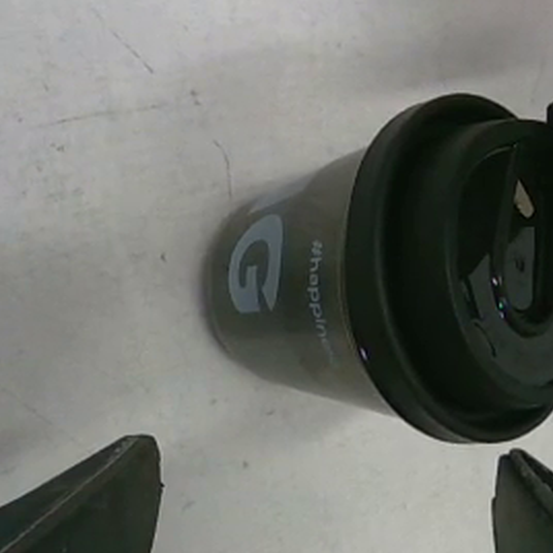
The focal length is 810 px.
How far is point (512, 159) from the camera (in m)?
0.19
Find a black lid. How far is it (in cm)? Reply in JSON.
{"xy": [475, 287], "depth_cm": 18.4}
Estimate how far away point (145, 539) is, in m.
0.14
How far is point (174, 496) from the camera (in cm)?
26.0
